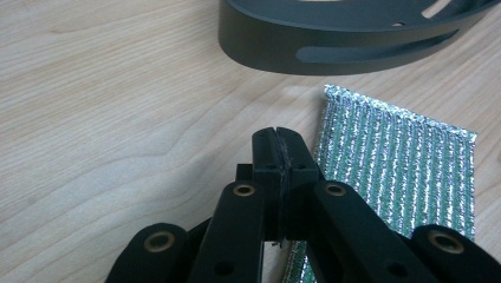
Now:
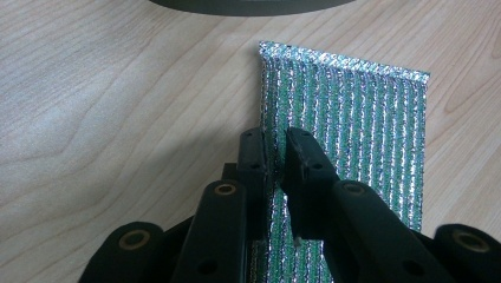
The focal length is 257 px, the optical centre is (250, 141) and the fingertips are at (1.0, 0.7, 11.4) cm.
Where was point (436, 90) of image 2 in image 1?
[485, 141]
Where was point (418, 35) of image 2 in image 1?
[457, 95]
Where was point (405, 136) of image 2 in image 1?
[452, 178]
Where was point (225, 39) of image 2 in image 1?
[289, 89]
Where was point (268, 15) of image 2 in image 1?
[322, 75]
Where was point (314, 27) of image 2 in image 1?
[360, 85]
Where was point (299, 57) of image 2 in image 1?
[356, 98]
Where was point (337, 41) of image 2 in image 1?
[380, 95]
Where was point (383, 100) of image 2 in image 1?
[428, 144]
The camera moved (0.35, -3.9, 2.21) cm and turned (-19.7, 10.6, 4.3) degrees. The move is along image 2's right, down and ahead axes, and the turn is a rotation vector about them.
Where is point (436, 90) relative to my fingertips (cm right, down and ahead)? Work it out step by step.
Same point in image 1: (485, 141)
Lens distortion: small
Corrected for the turn = (485, 141) rotated by (19.7, -10.6, -4.3) degrees = (418, 40)
Shift in y = 40 - 90 = -50 px
Pixels from centre = 40 - 141 = -101 px
Depth = (focal length * move down - pixels from centre * move ahead) / shift = (257 * (-3.9) - (-101) * 2.21) / (-50) = (-1002.3 - (-223.21)) / (-50) = -779.09 / (-50) = 15.6 cm
Right of the camera = (x - centre x) * depth / focal length = (436 - 250) * 15.6 / 257 = 11.3 cm
Down from the camera = (y - centre y) * depth / focal length = (90 - 141) * 15.6 / 257 = -3.1 cm
Offset = (right, down, depth) - fingertips = (11.3, -3.1, 15.6) - (1.0, 0.7, 11.4) = (10.3, -3.8, 4.2) cm
Between the fingers? no
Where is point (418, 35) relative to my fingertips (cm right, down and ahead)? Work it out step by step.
Same point in image 1: (457, 95)
Lens distortion: small
Corrected for the turn = (457, 95) rotated by (19.7, -10.6, -4.3) degrees = (402, -8)
Shift in y = -8 - 35 = -43 px
Pixels from centre = -8 - 141 = -149 px
Depth = (focal length * move down - pixels from centre * move ahead) / shift = (257 * (-3.9) - (-149) * 2.21) / (-43) = (-1002.3 - (-329.29)) / (-43) = -673.01 / (-43) = 15.7 cm
Right of the camera = (x - centre x) * depth / focal length = (418 - 250) * 15.7 / 257 = 10.3 cm
Down from the camera = (y - centre y) * depth / focal length = (35 - 141) * 15.7 / 257 = -6.5 cm
Offset = (right, down, depth) - fingertips = (10.3, -6.5, 15.7) - (1.0, 0.7, 11.4) = (9.3, -7.2, 4.3) cm
Between the fingers? no
